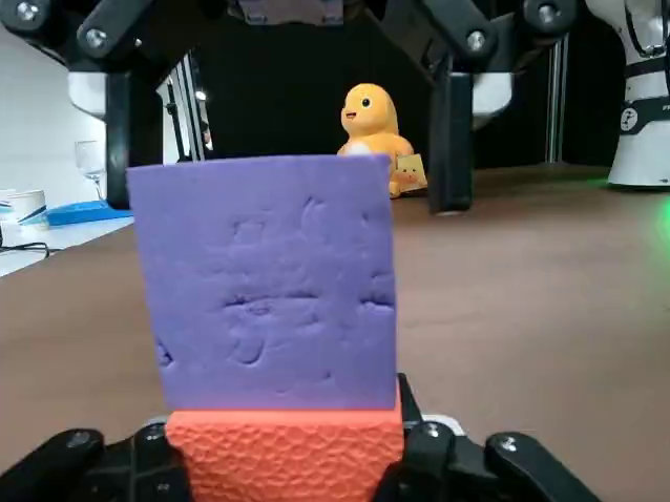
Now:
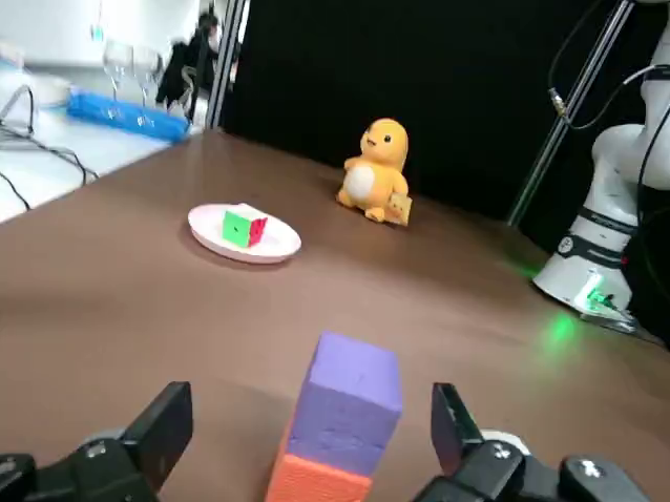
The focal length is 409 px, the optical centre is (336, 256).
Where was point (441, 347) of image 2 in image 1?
[516, 264]
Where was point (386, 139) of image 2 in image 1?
[365, 103]
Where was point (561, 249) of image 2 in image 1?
[625, 127]
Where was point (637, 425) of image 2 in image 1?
out of view
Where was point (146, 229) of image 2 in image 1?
[102, 271]
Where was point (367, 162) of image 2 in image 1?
[356, 139]
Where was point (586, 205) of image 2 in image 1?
[630, 63]
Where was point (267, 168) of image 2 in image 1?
hidden
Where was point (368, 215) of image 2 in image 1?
hidden
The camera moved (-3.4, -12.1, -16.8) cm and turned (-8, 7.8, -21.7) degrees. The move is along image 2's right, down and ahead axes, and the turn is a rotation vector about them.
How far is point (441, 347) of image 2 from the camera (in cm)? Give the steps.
Match in image 1: (516, 264)
Lens distortion: small
With the camera's turn undone = (516, 264) rotated by (8, -7.8, 21.7) degrees = (449, 262)
Parallax in y = 262 − 347 = -85 px
Pixels from centre = 262 − 256 = 6 px
Depth = (focal length × move down − pixels from centre × move ahead) / parallax = (409 × (-12.1) − 6 × (-16.8)) / (-85) = (-4948.9 − (-100.8)) / (-85) = -4848.1 / (-85) = 57.0 cm
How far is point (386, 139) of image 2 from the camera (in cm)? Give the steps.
Match in image 1: (365, 103)
Lens distortion: small
With the camera's turn undone = (365, 103) rotated by (8, -7.8, 21.7) degrees = (379, 50)
Parallax in y = 50 − 139 = -89 px
Pixels from centre = 50 − 256 = -206 px
Depth = (focal length × move down − pixels from centre × move ahead) / parallax = (409 × (-12.1) − (-206) × (-16.8)) / (-89) = (-4948.9 − 3460.8) / (-89) = -8409.7 / (-89) = 94.5 cm
